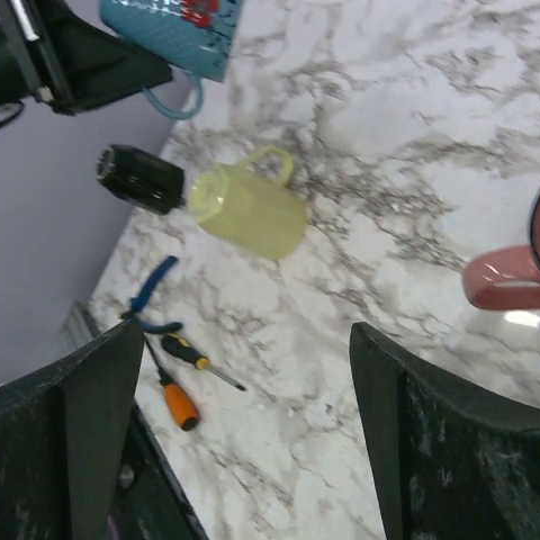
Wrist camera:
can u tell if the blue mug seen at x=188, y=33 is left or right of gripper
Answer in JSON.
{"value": "left"}
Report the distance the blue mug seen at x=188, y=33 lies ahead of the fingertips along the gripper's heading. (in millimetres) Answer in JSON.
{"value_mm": 264}
